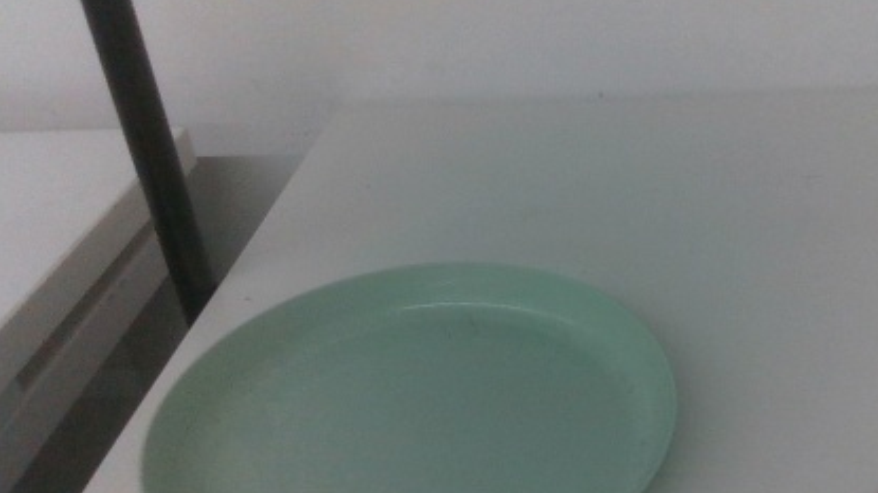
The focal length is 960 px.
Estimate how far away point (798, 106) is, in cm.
60.7
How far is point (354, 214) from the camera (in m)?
0.519
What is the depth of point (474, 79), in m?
0.614
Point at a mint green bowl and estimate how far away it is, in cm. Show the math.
Pixel: (432, 405)
Endpoints: (147, 447), (667, 447)
Size in pixels = 667 - 147 = 520 px
True size: about 18.2 cm
Distance from the camera = focal length * true size / size in pixels = 960 * 18.2 / 520 = 33.6 cm
